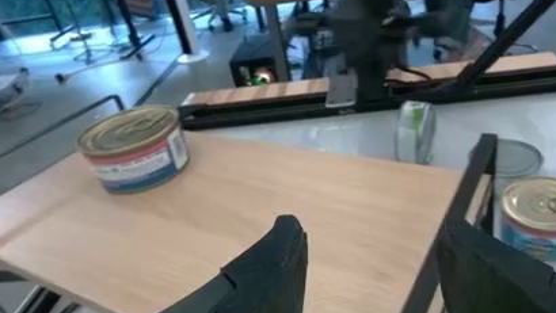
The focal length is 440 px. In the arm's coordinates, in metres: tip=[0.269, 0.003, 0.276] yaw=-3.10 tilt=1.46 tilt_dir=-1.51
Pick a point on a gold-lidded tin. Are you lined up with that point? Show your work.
Gold-lidded tin: at (130, 144)
Where the gripper would land, going straight down: below the picture
Offset right in the picture ≈ -0.180 m
Offset up in the picture ≈ 0.231 m
Picture right, in the arm's axes = (cos(yaw), sin(yaw)) = (cos(-3.10), sin(-3.10)) = (-0.999, -0.042)
Picture up, in the arm's axes = (-sin(yaw), cos(yaw)) = (0.042, -0.999)
Move = offset right · picture right + offset up · picture up = -0.180 · (-0.999, -0.042) + 0.231 · (0.042, -0.999) = (0.190, -0.223) m
Goal = tip + move = (0.269, 0.003) + (0.190, -0.223) = (0.459, -0.220) m
Distance to move = √(0.190² + (-0.223)²) = 0.293 m
Lined up (within 0.02 m)? 0.293 ≥ 0.02, so no
